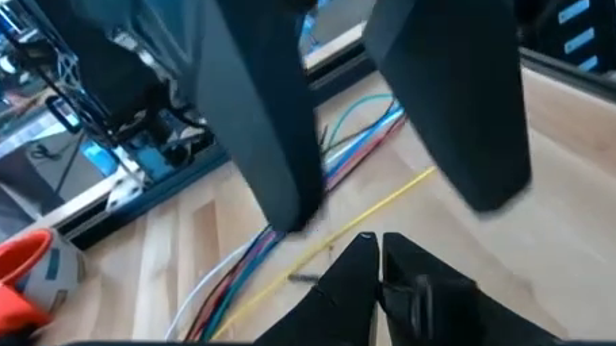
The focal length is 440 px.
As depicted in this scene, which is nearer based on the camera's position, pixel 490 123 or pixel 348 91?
pixel 490 123

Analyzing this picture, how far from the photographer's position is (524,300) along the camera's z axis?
0.222 m

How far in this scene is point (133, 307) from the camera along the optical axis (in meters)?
0.400

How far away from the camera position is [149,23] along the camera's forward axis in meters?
0.091

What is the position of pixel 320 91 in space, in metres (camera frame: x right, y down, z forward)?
(0.015, -0.096, 0.519)

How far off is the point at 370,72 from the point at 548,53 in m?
0.236

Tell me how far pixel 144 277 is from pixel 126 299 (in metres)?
0.024

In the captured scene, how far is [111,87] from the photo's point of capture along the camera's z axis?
1.493 feet

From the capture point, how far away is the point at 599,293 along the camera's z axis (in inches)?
8.04

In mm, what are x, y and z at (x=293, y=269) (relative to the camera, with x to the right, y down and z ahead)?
(-10, 73, 331)

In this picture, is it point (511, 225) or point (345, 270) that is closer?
point (345, 270)

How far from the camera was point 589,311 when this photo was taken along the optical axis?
0.201m

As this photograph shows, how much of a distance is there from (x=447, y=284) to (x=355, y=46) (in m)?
0.524

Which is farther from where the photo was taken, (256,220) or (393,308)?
(256,220)

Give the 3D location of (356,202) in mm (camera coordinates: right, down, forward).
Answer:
(40, 24, 354)

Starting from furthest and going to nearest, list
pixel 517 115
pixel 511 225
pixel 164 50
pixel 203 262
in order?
1. pixel 203 262
2. pixel 511 225
3. pixel 164 50
4. pixel 517 115

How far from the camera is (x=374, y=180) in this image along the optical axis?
1.197ft

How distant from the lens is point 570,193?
256 mm

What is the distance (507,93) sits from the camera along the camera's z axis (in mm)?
68

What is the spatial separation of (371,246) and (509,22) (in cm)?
5.2

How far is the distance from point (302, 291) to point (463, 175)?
0.840 feet

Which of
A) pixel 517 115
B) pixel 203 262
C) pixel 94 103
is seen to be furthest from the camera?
pixel 94 103

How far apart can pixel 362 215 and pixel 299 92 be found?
28.5 centimetres
